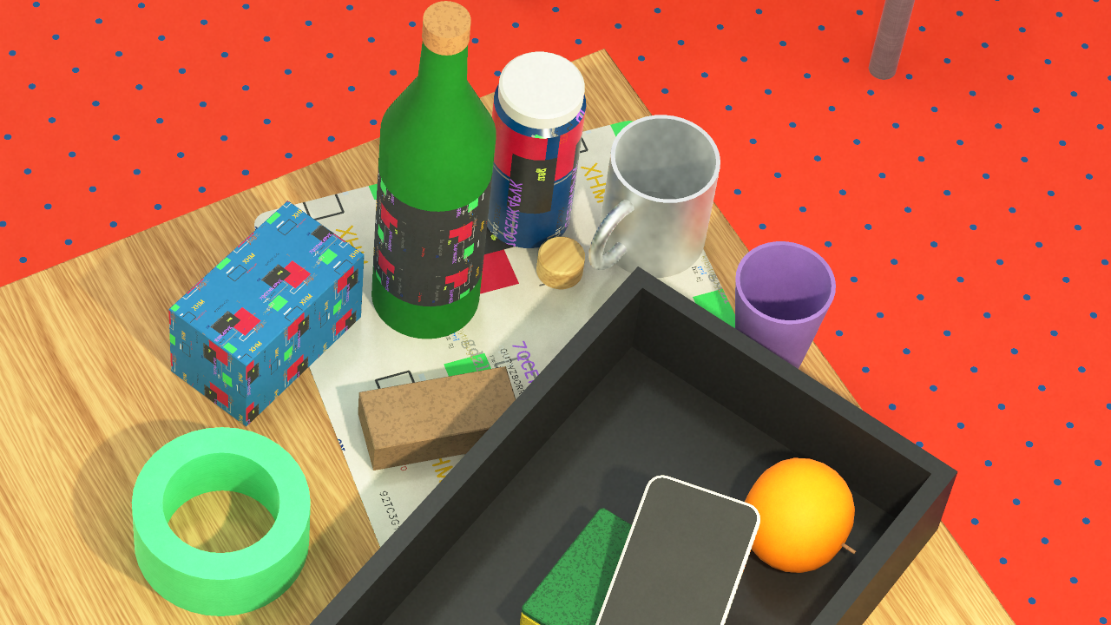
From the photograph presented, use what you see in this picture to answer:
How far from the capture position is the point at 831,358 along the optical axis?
9.731 ft

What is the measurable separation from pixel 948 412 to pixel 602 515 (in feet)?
3.043

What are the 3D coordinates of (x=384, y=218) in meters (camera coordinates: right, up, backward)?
(-0.114, 0.063, -2.108)

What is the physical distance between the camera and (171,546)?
2033 millimetres

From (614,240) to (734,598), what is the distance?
28.6cm

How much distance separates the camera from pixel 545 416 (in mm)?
2117

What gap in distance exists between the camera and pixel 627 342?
2186 mm

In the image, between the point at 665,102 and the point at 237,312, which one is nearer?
the point at 237,312

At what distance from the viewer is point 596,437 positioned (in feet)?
7.080

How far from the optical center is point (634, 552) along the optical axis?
2.030 metres

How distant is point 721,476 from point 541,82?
0.964ft

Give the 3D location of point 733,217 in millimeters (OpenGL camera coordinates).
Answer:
(172, 92, -3051)

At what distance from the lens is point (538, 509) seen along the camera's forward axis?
2.122 meters

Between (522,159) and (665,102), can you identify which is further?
(665,102)

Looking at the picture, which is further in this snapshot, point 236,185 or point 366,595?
point 236,185

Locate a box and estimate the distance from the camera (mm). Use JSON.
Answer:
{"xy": [266, 312], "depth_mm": 2105}

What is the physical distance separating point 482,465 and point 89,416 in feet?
0.926

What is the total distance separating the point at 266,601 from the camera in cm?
206.4
